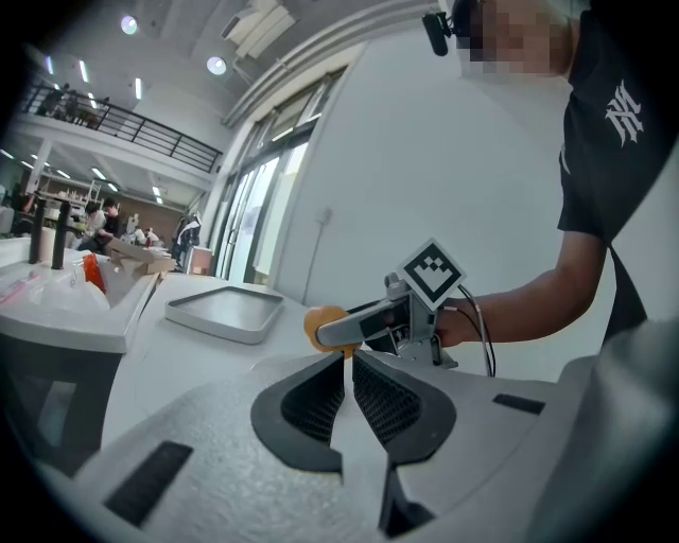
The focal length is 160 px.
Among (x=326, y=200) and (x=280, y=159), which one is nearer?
(x=326, y=200)

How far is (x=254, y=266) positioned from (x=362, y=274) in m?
1.572

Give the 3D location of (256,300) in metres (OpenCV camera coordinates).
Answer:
(-0.350, 0.119, 0.598)

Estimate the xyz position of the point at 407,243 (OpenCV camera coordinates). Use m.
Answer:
(0.272, -0.118, 0.635)

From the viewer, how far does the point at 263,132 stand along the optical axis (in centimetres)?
292.3

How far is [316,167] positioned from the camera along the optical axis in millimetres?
1010

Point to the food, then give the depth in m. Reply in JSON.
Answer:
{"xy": [318, 320], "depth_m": 0.210}

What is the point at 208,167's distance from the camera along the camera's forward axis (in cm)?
337.8

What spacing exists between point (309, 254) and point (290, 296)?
0.954 feet

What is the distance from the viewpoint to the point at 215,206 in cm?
315.6

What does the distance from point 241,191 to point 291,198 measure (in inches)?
91.76

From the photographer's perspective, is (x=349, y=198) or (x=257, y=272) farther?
(x=257, y=272)

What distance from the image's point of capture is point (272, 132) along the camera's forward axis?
2.695 metres

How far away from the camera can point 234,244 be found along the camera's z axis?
223.5 centimetres

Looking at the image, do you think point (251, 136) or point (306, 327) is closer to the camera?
point (306, 327)

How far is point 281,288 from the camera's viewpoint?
3.308ft

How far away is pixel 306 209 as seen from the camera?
39.08 inches

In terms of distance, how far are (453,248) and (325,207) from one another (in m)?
0.688
